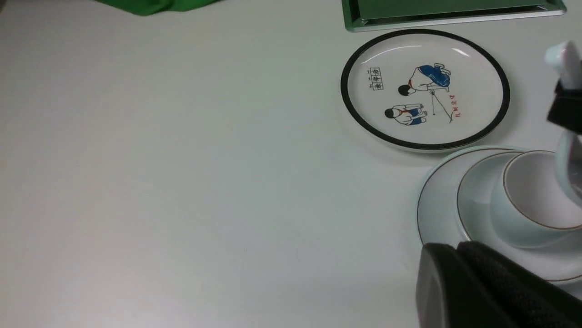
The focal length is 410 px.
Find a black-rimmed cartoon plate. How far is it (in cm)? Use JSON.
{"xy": [425, 85], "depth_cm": 49.9}
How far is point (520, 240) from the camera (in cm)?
35.3
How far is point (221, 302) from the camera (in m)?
0.386
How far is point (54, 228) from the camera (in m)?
0.446
